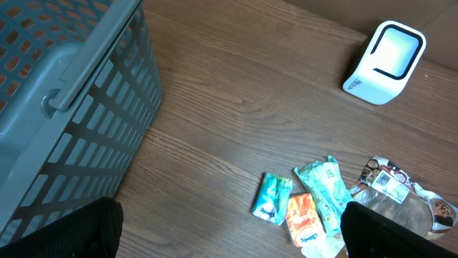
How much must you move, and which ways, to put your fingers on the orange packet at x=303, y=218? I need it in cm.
Right: 12.0 centimetres, then down: 22.5 centimetres, then forward: 20.7 centimetres.

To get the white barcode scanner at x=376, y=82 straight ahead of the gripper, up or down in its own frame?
Down.

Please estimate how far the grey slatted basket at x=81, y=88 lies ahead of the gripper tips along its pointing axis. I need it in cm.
Around 8.8 centimetres.

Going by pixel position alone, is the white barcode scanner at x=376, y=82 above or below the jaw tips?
Above.

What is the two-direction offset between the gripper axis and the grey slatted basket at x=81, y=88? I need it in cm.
Left: 10.4 centimetres, then up: 2.7 centimetres.

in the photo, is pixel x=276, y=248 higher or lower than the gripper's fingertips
Lower.

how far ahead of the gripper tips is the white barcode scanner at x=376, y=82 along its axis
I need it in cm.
Around 33.7 centimetres.

